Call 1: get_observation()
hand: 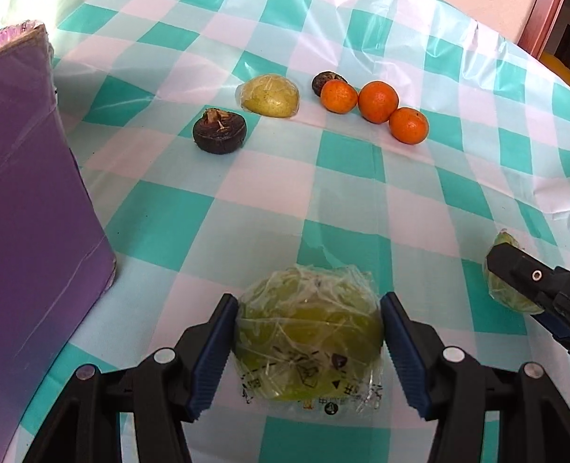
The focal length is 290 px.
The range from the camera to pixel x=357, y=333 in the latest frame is 8.9 centimeters.
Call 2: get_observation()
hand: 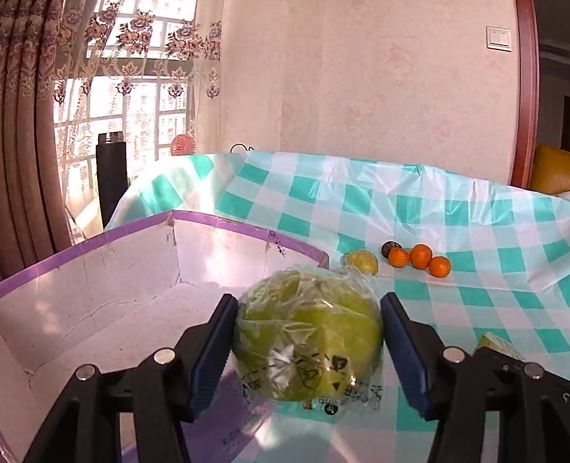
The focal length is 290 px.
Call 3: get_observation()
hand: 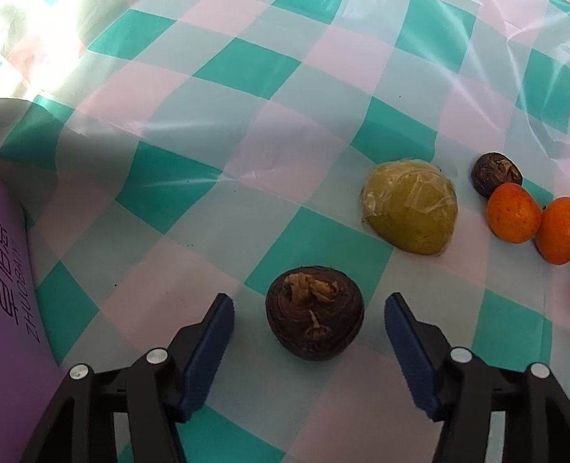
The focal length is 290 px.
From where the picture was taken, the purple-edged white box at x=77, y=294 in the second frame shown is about 28.1 centimeters away.
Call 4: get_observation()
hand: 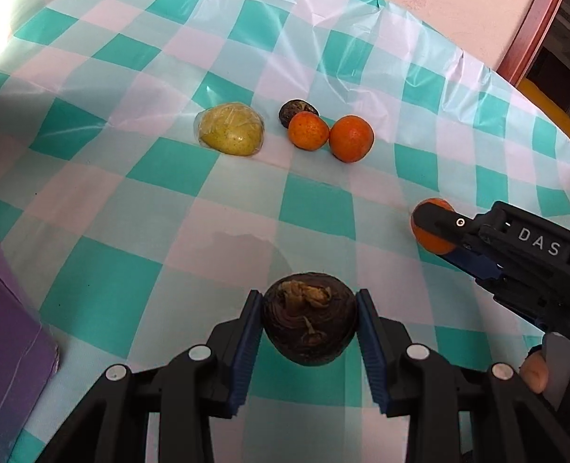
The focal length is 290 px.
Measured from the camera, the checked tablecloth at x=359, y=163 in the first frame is 22.4 centimeters away.
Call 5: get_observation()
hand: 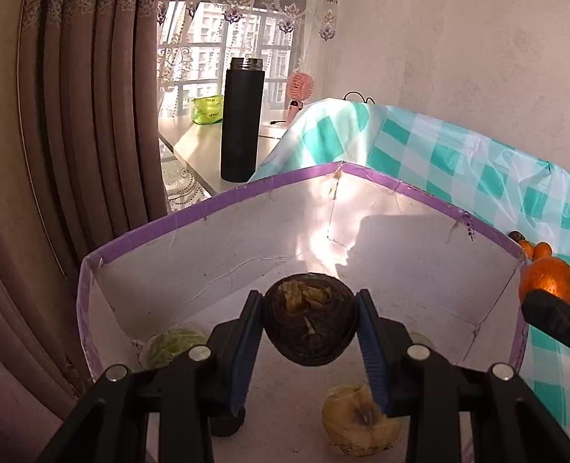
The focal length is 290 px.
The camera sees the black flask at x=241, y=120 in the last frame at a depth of 44.7 centimeters.
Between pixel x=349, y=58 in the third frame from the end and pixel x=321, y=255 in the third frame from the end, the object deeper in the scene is pixel x=349, y=58 in the third frame from the end.
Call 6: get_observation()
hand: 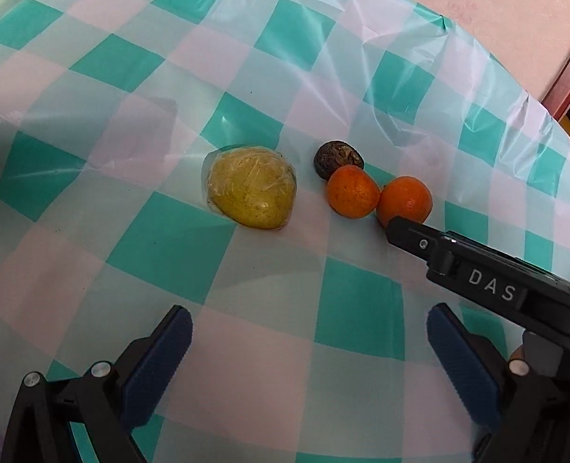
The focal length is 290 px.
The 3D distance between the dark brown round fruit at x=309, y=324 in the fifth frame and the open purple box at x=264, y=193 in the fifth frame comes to 20.1 centimeters.
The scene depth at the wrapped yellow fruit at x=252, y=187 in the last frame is 16.4 centimeters.
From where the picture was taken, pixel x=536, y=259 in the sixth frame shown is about 23.1 centimeters away.
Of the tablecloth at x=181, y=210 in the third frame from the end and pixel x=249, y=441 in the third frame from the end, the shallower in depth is pixel x=249, y=441 in the third frame from the end.
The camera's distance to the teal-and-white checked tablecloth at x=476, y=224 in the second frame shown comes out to 51.1 centimeters.
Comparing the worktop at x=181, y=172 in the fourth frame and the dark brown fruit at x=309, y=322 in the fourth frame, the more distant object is the worktop.
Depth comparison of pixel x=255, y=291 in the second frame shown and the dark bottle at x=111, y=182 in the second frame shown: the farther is the dark bottle at x=111, y=182 in the second frame shown.
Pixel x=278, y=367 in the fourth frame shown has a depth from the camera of 12.6 centimeters.
